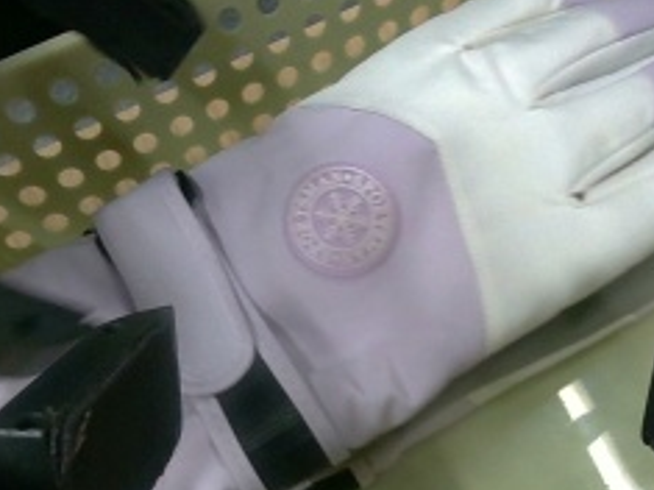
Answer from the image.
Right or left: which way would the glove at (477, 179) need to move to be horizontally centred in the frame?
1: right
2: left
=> 2
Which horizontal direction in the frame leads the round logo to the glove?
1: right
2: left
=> 1
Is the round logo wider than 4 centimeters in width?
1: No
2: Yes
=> 1
